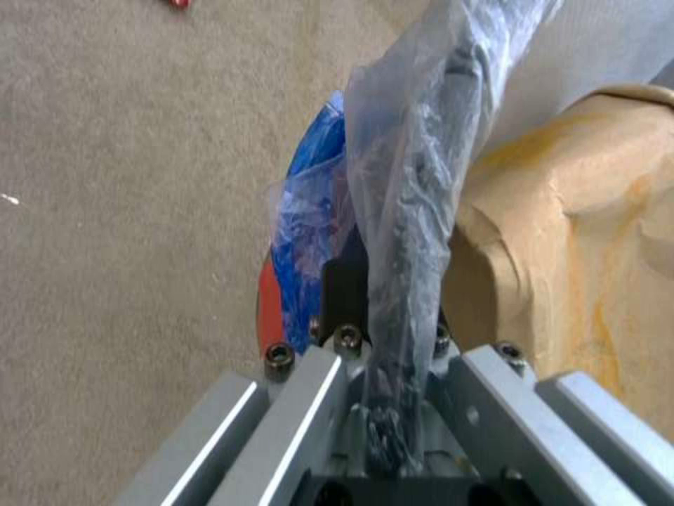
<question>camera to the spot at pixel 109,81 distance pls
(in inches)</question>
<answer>Approx. 15.8 inches.</answer>
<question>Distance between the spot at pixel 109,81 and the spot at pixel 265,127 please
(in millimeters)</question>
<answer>Approx. 206 millimeters.</answer>
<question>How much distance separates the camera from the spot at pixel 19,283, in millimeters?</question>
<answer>Approx. 313 millimeters.</answer>
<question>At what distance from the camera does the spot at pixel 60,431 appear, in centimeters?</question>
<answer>Approx. 30.8 centimeters.</answer>
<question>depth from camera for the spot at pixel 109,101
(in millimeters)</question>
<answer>Approx. 398 millimeters.</answer>
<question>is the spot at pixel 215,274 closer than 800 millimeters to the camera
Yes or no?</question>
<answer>Yes.</answer>
